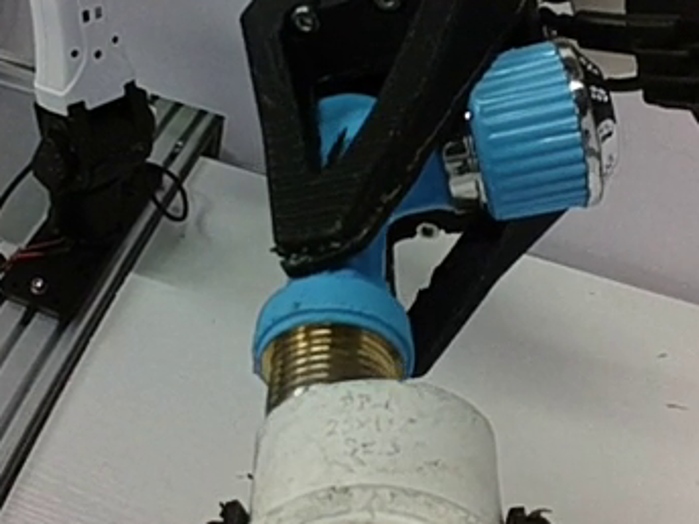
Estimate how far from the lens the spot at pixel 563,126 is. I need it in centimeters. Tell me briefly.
The spot at pixel 563,126 sits 13.4 cm from the camera.
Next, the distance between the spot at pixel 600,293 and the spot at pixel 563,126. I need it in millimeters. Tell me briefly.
Between the spot at pixel 600,293 and the spot at pixel 563,126, the distance is 613 mm.
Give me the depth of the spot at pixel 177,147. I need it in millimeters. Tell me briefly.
The spot at pixel 177,147 has a depth from the camera of 694 mm.
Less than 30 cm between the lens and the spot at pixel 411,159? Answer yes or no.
Yes
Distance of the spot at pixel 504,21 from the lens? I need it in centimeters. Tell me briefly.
The camera is separated from the spot at pixel 504,21 by 14.3 cm.
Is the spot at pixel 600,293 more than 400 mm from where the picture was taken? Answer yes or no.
Yes
